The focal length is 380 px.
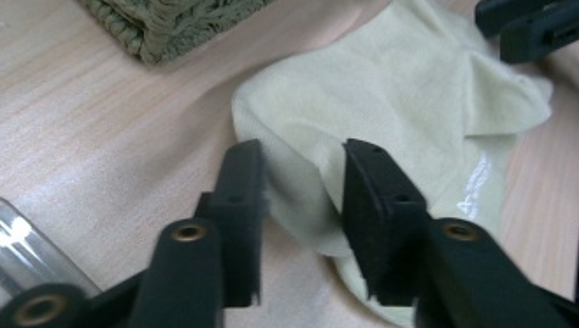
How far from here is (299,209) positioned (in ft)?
0.34

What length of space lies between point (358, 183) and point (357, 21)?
12.5 centimetres

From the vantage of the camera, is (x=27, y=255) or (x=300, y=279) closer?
(x=27, y=255)

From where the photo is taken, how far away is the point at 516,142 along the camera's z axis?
219 mm

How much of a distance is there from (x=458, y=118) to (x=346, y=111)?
0.221ft

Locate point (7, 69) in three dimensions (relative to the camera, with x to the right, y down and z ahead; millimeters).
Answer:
(-76, -26, 97)

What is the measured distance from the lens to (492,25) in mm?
216

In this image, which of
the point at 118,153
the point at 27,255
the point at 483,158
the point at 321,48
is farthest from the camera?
the point at 483,158

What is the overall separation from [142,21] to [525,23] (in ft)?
0.60

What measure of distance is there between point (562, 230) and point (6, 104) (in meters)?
0.25

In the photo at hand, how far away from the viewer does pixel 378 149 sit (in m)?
0.10

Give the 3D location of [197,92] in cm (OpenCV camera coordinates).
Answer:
(-3.1, -2.4, 12.5)

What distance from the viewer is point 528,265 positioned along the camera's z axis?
0.607ft

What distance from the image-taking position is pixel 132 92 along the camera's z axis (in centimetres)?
11.3

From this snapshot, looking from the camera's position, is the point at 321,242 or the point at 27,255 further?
the point at 321,242

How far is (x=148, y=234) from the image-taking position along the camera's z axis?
4.02 inches

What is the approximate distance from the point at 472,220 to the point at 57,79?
168 mm

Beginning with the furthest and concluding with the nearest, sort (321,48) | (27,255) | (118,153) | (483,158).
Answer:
1. (483,158)
2. (321,48)
3. (118,153)
4. (27,255)

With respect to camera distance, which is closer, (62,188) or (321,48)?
(62,188)

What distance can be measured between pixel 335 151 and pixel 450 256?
2.39 inches

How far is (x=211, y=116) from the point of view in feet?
0.41

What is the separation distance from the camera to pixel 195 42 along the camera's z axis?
12.4 cm

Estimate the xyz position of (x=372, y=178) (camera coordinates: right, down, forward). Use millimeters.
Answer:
(18, 3, 84)
